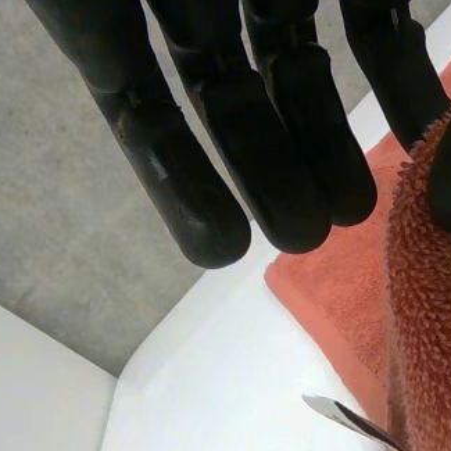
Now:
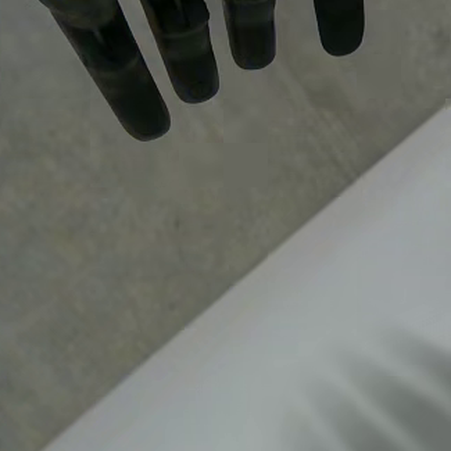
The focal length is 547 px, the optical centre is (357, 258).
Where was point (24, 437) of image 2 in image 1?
[141, 313]
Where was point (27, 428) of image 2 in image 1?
[142, 304]
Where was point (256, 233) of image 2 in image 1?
hidden
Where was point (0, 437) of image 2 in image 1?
[121, 314]
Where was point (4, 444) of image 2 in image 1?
[126, 320]
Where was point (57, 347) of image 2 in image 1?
[155, 230]
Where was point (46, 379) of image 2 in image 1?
[151, 260]
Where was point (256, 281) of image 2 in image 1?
hidden
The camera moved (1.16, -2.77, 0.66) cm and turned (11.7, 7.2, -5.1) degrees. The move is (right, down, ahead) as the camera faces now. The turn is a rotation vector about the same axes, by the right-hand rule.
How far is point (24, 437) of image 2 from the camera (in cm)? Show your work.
Same point in image 1: (141, 313)
Lens distortion: too large to triangulate
Depth ≈ 59.3 cm
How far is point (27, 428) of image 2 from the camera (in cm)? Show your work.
Same point in image 1: (142, 304)
Lens distortion: too large to triangulate
Depth ≈ 59.3 cm
